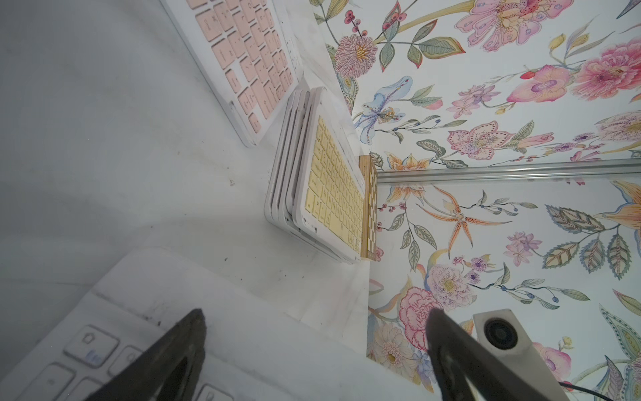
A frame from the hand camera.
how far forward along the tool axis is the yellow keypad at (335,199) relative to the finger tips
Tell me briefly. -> Looks like 7.1 inches.
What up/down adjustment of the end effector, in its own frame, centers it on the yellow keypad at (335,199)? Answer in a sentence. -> Move 1.6 inches down.
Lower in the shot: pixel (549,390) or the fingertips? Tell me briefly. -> In the shot, pixel (549,390) appears lower than the fingertips.
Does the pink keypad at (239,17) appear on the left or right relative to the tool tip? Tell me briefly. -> The pink keypad at (239,17)? left.
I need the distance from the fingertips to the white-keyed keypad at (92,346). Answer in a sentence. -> I'd put it at 3.2 inches.
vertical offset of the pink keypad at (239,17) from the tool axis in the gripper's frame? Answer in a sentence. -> It's 4.9 inches up in the gripper's frame.
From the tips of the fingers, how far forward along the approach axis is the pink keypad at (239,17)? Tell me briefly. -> Close to 5.9 inches.
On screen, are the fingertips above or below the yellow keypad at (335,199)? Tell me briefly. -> In the picture, the fingertips are below the yellow keypad at (335,199).
